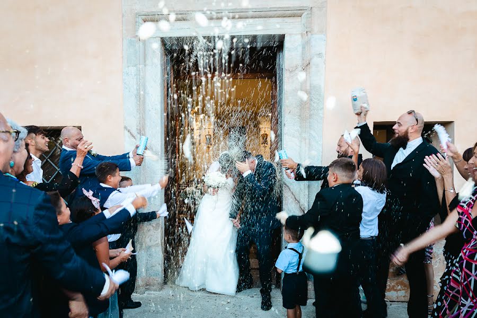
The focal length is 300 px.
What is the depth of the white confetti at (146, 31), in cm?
422.7
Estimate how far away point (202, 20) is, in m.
4.16
